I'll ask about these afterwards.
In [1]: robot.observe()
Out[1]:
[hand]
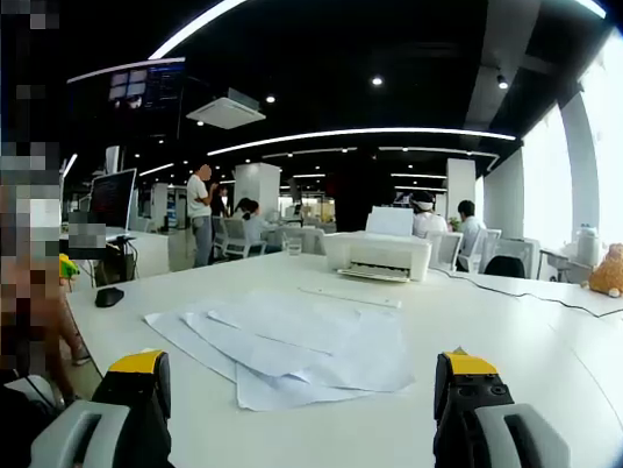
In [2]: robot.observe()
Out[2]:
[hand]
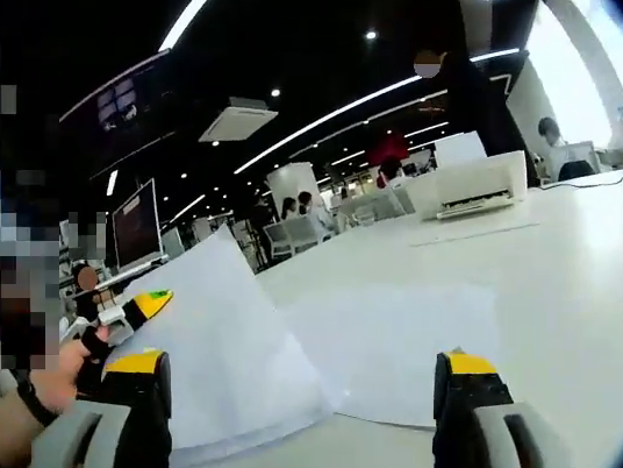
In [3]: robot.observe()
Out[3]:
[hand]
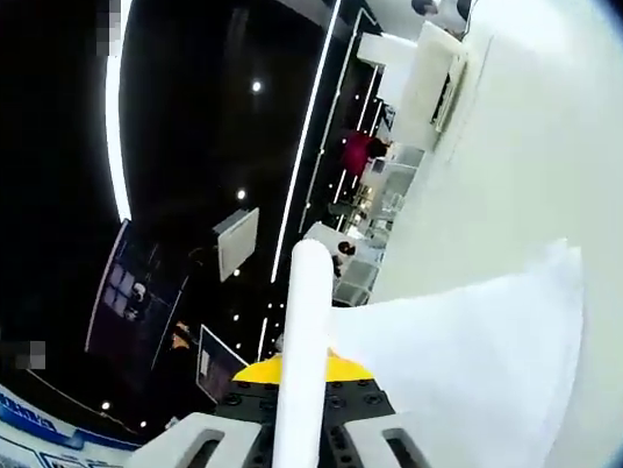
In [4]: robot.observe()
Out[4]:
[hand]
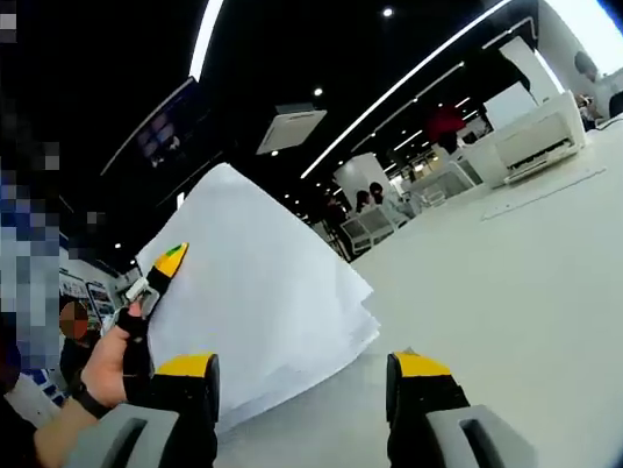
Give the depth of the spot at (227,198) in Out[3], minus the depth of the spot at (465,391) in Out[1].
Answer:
131.1 inches
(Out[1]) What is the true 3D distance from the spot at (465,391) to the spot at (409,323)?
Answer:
18.4 inches
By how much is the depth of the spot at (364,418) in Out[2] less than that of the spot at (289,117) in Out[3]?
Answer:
143.8 inches
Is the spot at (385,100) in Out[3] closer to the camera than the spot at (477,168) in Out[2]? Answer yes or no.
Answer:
no
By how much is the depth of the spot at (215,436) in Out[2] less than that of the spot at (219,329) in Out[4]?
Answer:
3.3 inches
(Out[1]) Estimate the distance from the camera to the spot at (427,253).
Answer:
31.0 inches
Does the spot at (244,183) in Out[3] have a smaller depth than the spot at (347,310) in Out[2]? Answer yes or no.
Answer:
no
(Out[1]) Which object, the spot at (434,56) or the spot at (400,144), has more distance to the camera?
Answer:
the spot at (400,144)
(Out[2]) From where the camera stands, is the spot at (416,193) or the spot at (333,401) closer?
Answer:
the spot at (333,401)
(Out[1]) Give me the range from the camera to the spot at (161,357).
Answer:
3.3 inches
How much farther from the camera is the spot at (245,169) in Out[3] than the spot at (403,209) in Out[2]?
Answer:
92.0 inches
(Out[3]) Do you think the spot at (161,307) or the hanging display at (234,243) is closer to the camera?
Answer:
the spot at (161,307)
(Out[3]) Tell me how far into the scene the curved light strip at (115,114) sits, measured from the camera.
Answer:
43.7 inches
